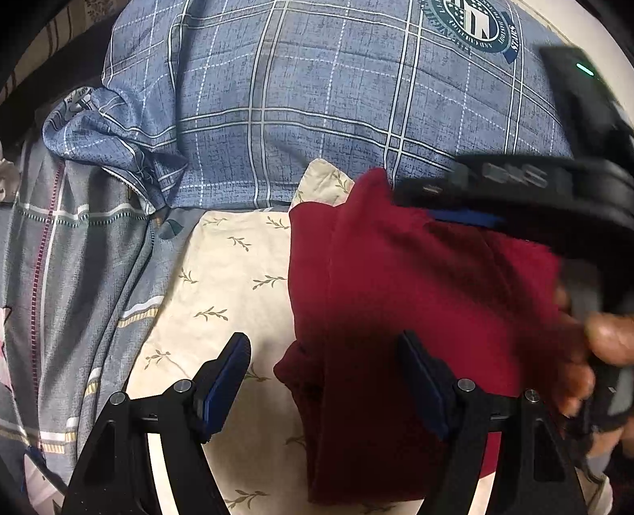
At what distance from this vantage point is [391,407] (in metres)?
0.095

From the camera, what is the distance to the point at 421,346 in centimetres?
9.5

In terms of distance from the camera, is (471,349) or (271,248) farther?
(271,248)

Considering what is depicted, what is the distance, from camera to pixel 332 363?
110 mm

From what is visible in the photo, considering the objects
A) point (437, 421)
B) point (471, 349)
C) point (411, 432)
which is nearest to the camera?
point (437, 421)

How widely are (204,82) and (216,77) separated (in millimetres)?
15

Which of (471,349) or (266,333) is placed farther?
(266,333)

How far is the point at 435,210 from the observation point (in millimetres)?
126

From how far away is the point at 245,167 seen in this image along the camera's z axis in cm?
24.8

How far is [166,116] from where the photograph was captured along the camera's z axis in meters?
0.204

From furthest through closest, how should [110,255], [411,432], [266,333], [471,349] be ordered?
1. [110,255]
2. [266,333]
3. [471,349]
4. [411,432]

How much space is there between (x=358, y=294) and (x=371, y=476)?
3.70 inches

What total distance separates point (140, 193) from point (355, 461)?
0.282 metres

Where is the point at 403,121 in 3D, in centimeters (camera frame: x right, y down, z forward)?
(8.6, -13.7, 21.6)

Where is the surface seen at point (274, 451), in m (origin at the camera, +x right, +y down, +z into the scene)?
(-0.021, 0.095, 0.096)

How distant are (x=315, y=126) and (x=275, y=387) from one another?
223 mm

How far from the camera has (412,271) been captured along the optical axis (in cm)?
14.6

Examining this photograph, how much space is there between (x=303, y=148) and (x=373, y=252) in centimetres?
13.8

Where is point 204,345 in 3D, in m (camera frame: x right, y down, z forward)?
(-0.067, 0.051, 0.132)

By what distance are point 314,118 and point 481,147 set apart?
0.603ft

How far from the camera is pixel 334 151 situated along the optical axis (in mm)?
232

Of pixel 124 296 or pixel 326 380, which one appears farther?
pixel 124 296

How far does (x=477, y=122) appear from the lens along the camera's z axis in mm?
206
